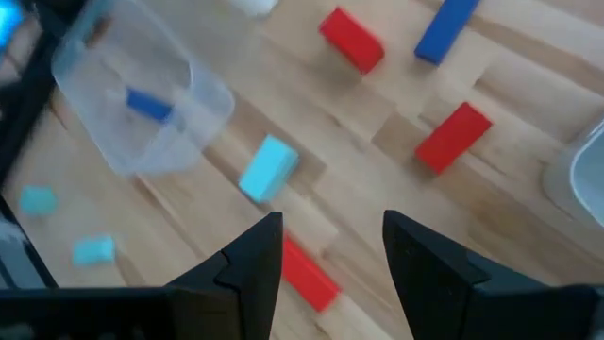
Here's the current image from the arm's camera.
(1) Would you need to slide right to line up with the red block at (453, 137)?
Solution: yes
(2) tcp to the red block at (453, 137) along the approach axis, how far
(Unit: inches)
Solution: 6.3 in
